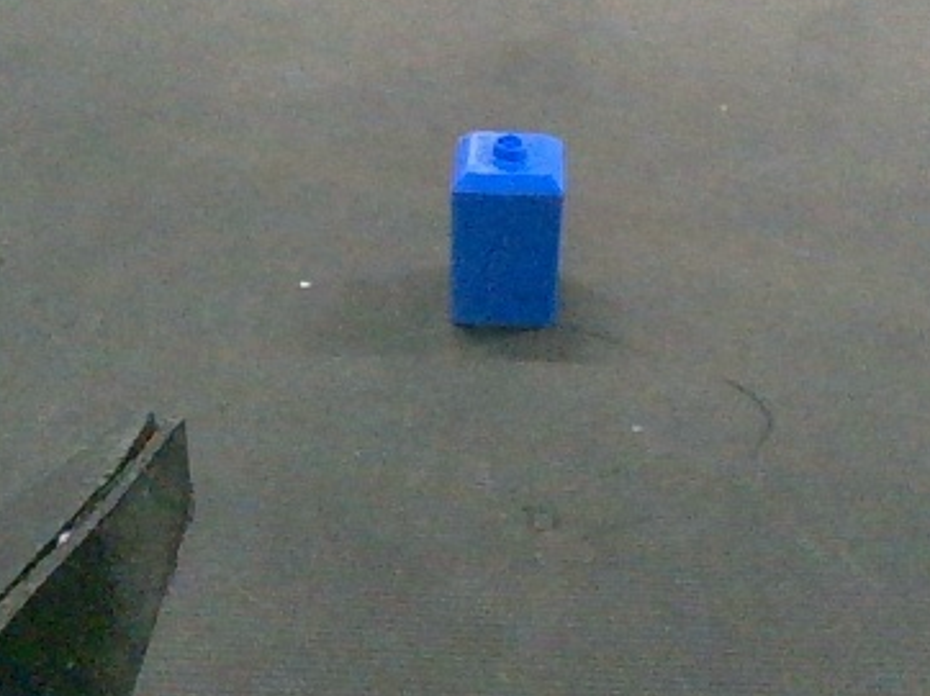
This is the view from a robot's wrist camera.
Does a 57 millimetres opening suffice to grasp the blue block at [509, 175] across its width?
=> Yep.
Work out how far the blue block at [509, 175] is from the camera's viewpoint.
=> 421 millimetres.
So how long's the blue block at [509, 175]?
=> 83 millimetres.
